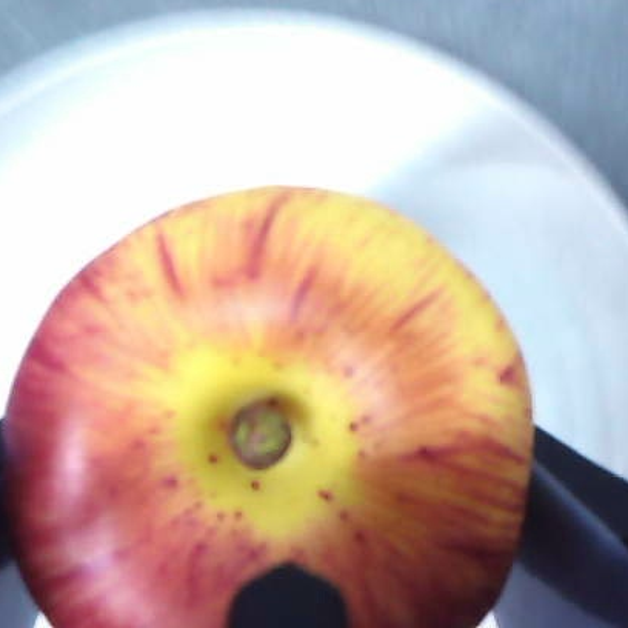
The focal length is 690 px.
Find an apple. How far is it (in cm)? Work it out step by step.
Position in the image: (274, 380)
Opposite edges: (8, 407), (530, 407)
Size in pixels = 530 − 8 = 522 px
True size ≈ 6.9 cm
Depth = focal length × true size ÷ size in pixels = 690 × 6.9 ÷ 522 = 9.1 cm
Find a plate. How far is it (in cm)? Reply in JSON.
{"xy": [151, 116], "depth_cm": 18.3}
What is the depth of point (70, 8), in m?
0.191
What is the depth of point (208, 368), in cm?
8.6
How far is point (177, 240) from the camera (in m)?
0.092
